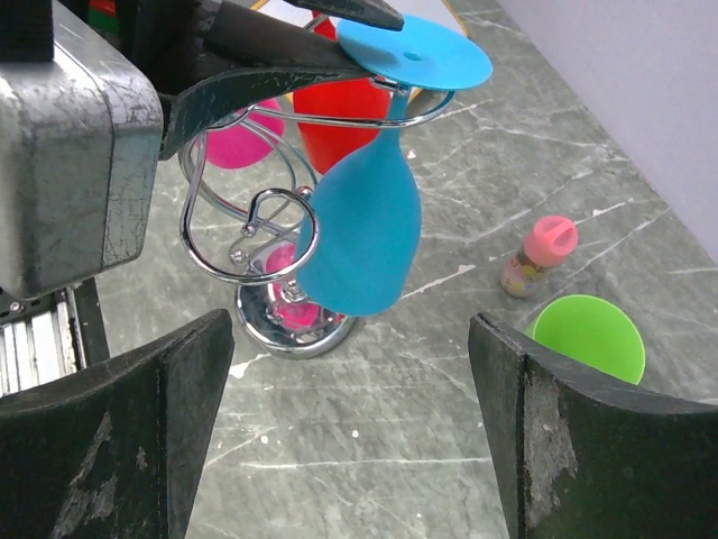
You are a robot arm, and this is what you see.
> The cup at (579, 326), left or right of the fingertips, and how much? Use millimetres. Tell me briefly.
Approximately 180mm to the right.
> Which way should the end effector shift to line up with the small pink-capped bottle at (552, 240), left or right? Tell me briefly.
The answer is right.
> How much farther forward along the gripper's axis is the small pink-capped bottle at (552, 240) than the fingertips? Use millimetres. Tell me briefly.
About 193mm, forward only.
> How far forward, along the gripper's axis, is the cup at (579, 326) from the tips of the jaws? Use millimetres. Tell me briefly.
Looks like 113mm.
